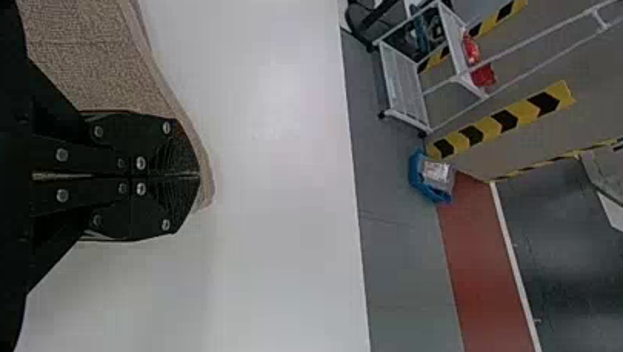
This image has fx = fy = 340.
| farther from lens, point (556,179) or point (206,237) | point (556,179) |
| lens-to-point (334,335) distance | 283 mm |
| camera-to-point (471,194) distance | 2373 mm |
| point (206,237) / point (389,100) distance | 1874 mm |
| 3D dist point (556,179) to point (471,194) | 2417 mm |
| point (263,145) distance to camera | 310 mm |
